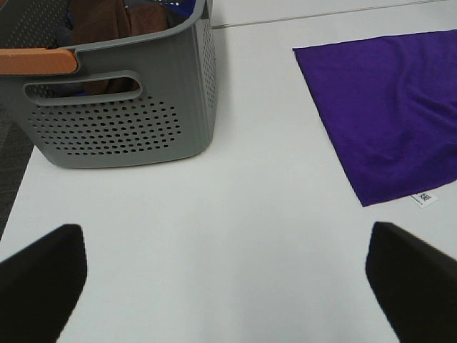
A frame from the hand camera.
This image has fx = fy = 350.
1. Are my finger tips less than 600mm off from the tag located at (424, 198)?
yes
